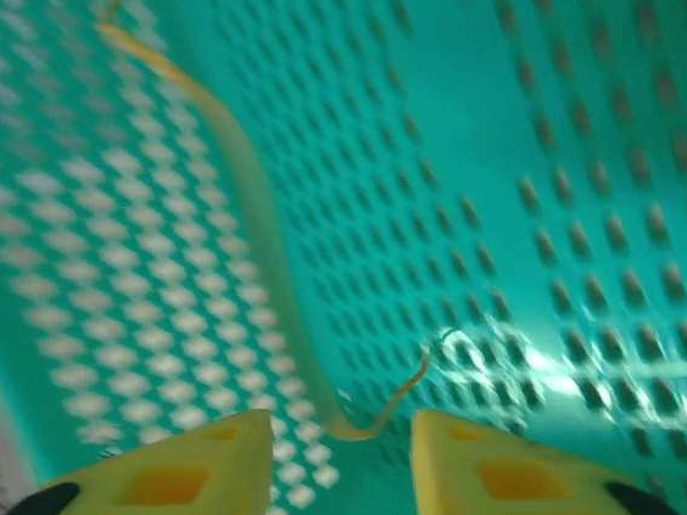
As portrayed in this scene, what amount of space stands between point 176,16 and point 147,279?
4.06 inches

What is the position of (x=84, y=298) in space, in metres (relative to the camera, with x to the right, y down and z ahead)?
(-0.086, 0.014, 0.158)

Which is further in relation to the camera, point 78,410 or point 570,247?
point 78,410

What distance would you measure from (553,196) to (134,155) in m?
0.140

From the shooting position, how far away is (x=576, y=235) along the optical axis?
0.126 metres

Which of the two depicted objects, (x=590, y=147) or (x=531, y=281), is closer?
(x=590, y=147)

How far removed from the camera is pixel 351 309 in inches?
7.30

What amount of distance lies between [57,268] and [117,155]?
4.4 cm

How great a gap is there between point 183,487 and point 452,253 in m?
0.105

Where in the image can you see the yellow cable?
(249, 197)

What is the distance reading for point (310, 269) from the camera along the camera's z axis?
0.192m

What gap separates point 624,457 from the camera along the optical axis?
0.139 metres

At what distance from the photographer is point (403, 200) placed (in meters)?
0.155

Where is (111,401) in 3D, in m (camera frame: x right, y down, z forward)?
(-0.078, 0.048, 0.160)

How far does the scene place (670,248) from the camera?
11.4cm

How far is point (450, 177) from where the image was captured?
14.2cm

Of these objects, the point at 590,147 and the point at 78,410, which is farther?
the point at 78,410

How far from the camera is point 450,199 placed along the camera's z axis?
0.475ft
